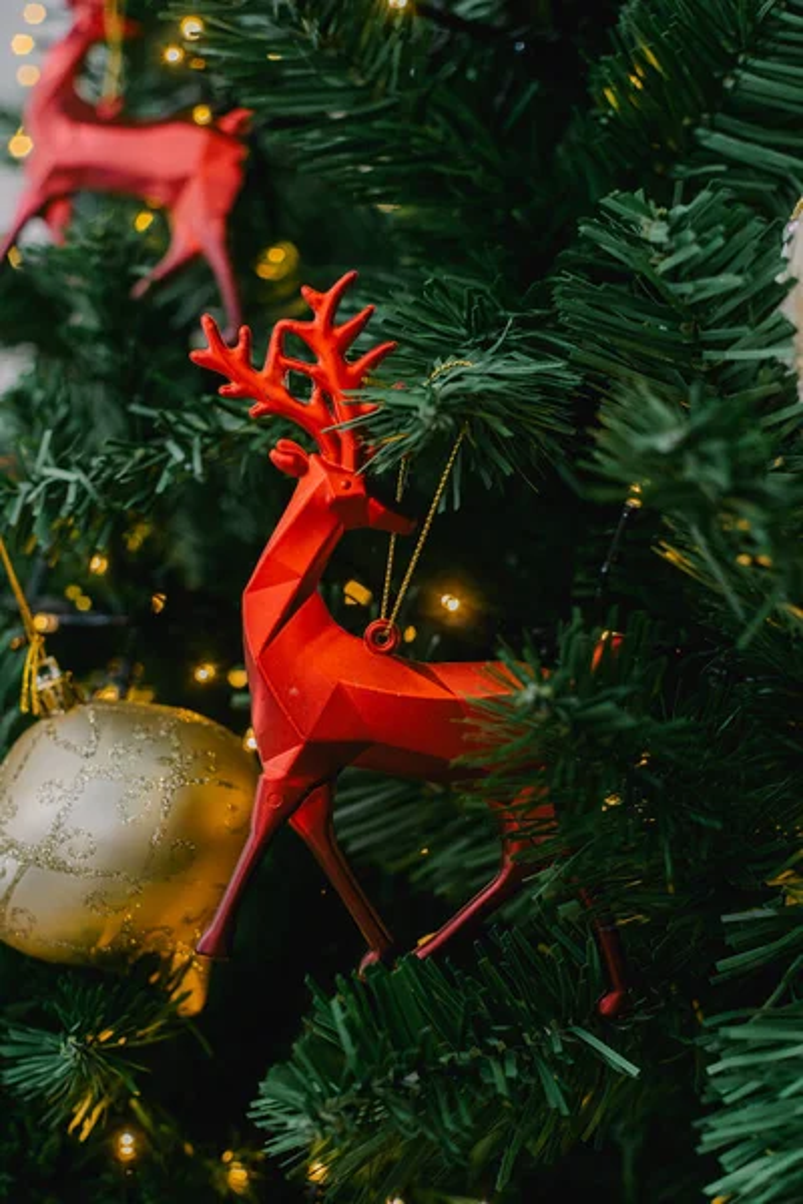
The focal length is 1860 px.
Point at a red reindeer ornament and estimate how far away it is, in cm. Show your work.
Location: (332, 665)
Opposite edges: (278, 328), (422, 954)
Span in the image = sqrt((422 - 278)**2 + (954 - 328)**2) = 642 px
Actual span ~ 12.4 cm
Depth = focal length * actual span / span in the image = 1860 * 12.4 / 642 = 35.9 cm
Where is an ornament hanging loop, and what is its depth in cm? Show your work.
Location: (388, 623)
Opposite edges: (378, 651), (466, 360)
Span in the image = sqrt((466 - 378)**2 + (651 - 360)**2) = 304 px
Actual span ~ 5.9 cm
Depth = focal length * actual span / span in the image = 1860 * 5.9 / 304 = 36.1 cm
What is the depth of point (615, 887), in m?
0.332
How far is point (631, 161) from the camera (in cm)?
37.4
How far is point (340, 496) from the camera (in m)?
0.354
